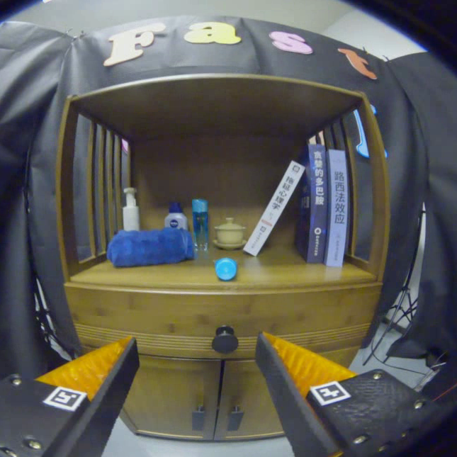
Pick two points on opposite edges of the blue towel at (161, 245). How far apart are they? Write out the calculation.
Real size: about 16.9 cm
Edges: (107, 249), (193, 244)
Apparent size = sqrt((193 - 107)^2 + (249 - 244)^2) = 86 px
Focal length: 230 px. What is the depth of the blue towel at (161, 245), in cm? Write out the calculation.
Depth = focal length * real size / apparent size = 230 * 16.9 / 86 = 45.2 cm
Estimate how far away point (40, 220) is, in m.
0.65
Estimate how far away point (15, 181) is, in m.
0.56
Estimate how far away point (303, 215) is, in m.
0.48
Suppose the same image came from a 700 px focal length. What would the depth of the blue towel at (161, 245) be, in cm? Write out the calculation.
Depth = focal length * real size / apparent size = 700 * 16.9 / 86 = 137.6 cm
